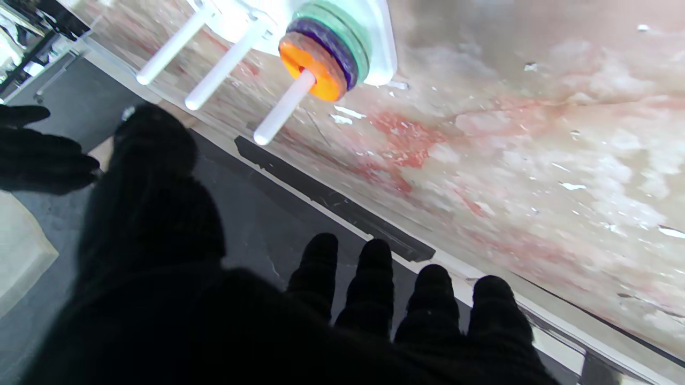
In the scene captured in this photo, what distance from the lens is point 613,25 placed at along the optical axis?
0.334ft

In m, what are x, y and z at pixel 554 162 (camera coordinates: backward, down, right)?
(-0.186, -0.016, 0.134)

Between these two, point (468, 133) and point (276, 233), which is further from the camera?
point (276, 233)

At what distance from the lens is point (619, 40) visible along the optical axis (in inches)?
4.11

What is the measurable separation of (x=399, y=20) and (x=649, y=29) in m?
0.100

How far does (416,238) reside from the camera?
20.42 inches

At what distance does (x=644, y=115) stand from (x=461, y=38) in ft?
0.283

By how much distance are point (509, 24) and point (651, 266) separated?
234 mm

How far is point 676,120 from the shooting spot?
118 millimetres

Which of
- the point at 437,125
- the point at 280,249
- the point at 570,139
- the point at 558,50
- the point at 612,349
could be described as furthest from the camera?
the point at 280,249

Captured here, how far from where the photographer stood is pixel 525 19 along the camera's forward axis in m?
0.117

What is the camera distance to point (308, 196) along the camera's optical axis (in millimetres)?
671

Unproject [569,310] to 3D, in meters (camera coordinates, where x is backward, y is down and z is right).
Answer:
(-0.406, 0.172, 0.315)

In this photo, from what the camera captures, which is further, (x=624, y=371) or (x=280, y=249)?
(x=280, y=249)

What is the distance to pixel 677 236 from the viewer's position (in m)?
0.179

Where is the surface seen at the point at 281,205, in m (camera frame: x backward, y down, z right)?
(-0.705, 0.041, -0.152)

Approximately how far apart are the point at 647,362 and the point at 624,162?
1.405 ft

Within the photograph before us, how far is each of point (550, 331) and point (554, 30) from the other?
53.6 centimetres

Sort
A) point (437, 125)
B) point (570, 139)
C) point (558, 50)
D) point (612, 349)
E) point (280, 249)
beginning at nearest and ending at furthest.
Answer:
point (558, 50)
point (570, 139)
point (437, 125)
point (612, 349)
point (280, 249)

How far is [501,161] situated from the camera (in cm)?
21.6

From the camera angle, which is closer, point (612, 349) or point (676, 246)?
point (676, 246)

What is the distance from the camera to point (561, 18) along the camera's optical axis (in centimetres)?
10.9

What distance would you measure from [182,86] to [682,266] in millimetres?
657
